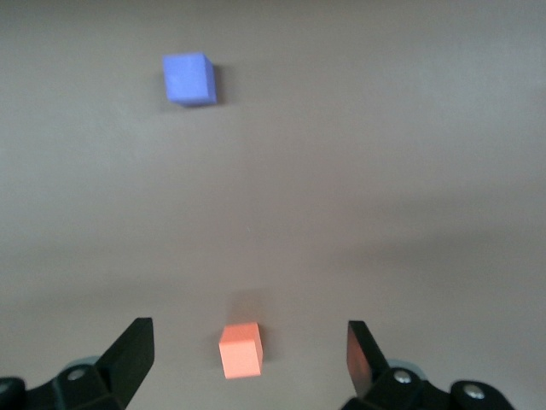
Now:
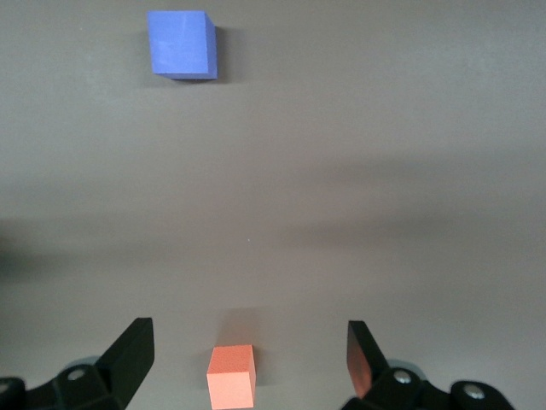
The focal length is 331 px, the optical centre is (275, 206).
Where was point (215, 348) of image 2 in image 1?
[226, 328]
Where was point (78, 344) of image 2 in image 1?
[111, 329]
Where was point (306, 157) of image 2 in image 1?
[290, 158]
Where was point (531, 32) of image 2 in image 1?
[455, 50]
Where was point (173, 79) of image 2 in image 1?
[183, 105]
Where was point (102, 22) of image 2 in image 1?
[130, 68]
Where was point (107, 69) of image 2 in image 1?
[134, 102]
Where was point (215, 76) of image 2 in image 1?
[215, 101]
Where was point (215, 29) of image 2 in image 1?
[213, 66]
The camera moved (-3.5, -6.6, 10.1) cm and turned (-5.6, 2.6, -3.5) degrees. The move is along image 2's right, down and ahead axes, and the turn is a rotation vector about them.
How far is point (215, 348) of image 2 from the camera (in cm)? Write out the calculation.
Match in image 1: (226, 328)
Lens distortion: small
Without the rotation = (226, 328) rotated by (5.6, -2.6, 3.5) degrees = (206, 290)
Shift in y = 290 − 348 = -58 px
Pixels from centre = 290 − 206 = 84 px
Depth = (focal length × move down − pixels from centre × move ahead) / shift = (331 × (-6.6) − 84 × 10.1) / (-58) = (-2184.6 − 848.4) / (-58) = -3033 / (-58) = 52.3 cm
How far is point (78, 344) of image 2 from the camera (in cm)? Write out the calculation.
Match in image 1: (111, 329)
Lens distortion: small
Without the rotation = (111, 329) rotated by (5.6, -2.6, 3.5) degrees = (91, 285)
Shift in y = 285 − 344 = -59 px
Pixels from centre = 285 − 206 = 79 px
Depth = (focal length × move down − pixels from centre × move ahead) / shift = (331 × (-6.6) − 79 × 10.1) / (-59) = (-2184.6 − 797.9) / (-59) = -2982.5 / (-59) = 50.6 cm
